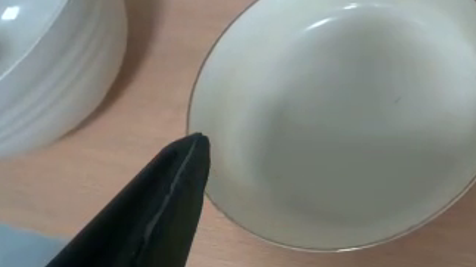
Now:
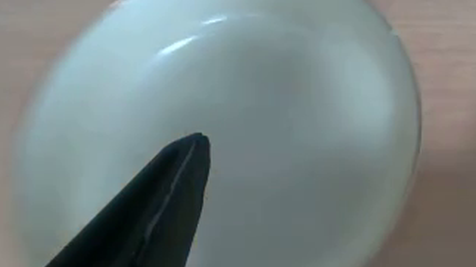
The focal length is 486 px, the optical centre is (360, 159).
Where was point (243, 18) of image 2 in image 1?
[367, 8]
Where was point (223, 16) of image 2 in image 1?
[354, 4]
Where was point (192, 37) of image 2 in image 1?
[328, 19]
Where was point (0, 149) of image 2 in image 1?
[174, 97]
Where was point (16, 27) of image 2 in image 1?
[187, 4]
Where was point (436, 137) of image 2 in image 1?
out of view
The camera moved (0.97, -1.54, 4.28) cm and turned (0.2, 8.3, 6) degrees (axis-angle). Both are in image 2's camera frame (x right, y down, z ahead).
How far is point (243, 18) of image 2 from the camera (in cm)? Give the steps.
Match in image 1: (367, 8)
Lens distortion: small
Without the rotation = (367, 8) rotated by (-0.2, -8.3, -6) degrees = (280, 12)
Parallax in x = 280 − 243 = 37 px
Pixels from centre = 280 − 360 = -80 px
Depth = (focal length × move right − pixels from centre × move ahead) ÷ parallax = (486 × 0.97 − (-80) × 4.28) ÷ 37 = (471.42 − (-342.4)) ÷ 37 = 813.82 ÷ 37 = 22.0 cm
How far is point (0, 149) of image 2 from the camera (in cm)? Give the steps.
Match in image 1: (174, 97)
Lens distortion: small
Without the rotation = (174, 97) rotated by (-0.2, -8.3, -6) degrees = (82, 119)
Parallax in x = 82 − 0 = 82 px
Pixels from centre = 82 − 360 = -278 px
Depth = (focal length × move right − pixels from centre × move ahead) ÷ parallax = (486 × 0.97 − (-278) × 4.28) ÷ 82 = (471.42 − (-1189.84)) ÷ 82 = 1661.26 ÷ 82 = 20.3 cm
